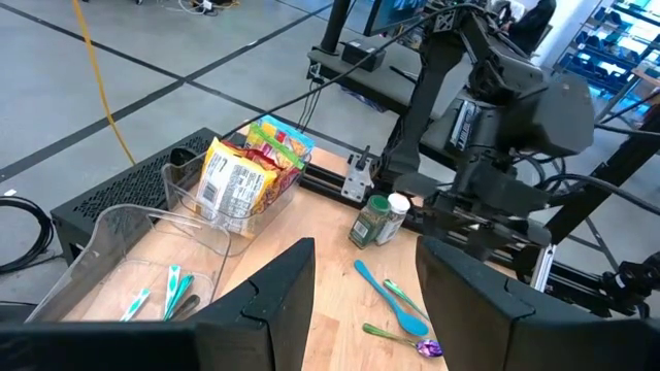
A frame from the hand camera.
What is the distance between pixel (199, 97) and pixel (279, 272), measured point to point? In meters, please. A rough figure will do.
Answer:
2.8
What is the distance between pixel (212, 234) and pixel (30, 247), measured point to point? In meters, please. A rough figure will do.
Answer:
1.2
What is the distance between pixel (65, 264) and pixel (146, 33), measured point to point? In meters, please. A rough figure will do.
Answer:
2.6
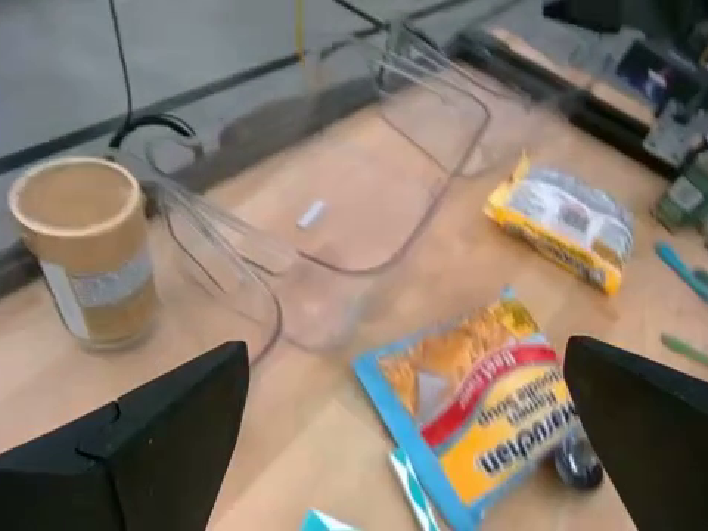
What is the distance between pixel (419, 77) and pixel (437, 373), measured point to point? In meters, please. A rough figure will do.
Answer:
0.4
What is the distance between pixel (626, 146) and pixel (127, 254), measured point to point? In meters, please. A rough figure will do.
Answer:
0.6
What is the distance between pixel (404, 127) and pixel (61, 306), measured point to point? In meters, please. A rough figure will do.
Answer:
0.4
